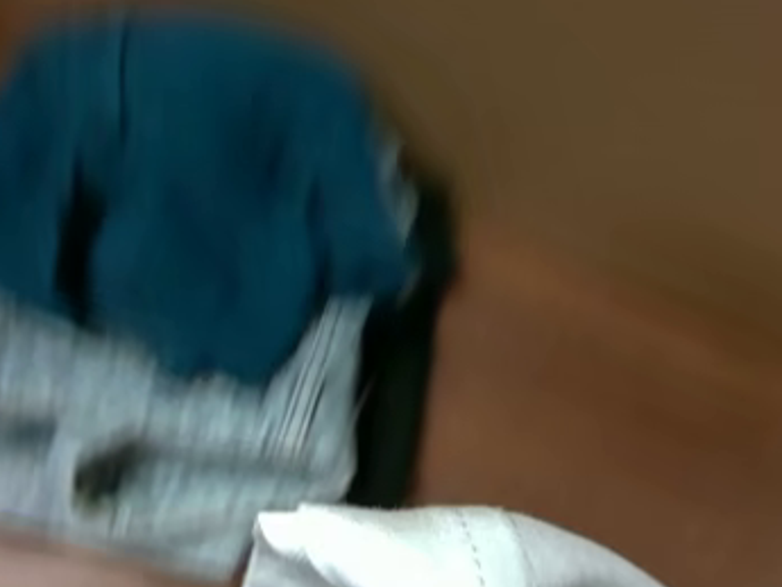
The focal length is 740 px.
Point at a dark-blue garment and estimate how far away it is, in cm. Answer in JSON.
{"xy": [164, 202], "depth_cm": 35.4}
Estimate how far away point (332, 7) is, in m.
0.429
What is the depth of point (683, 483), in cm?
48.9
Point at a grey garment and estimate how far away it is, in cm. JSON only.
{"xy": [32, 400], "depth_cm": 33.7}
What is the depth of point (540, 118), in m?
0.441
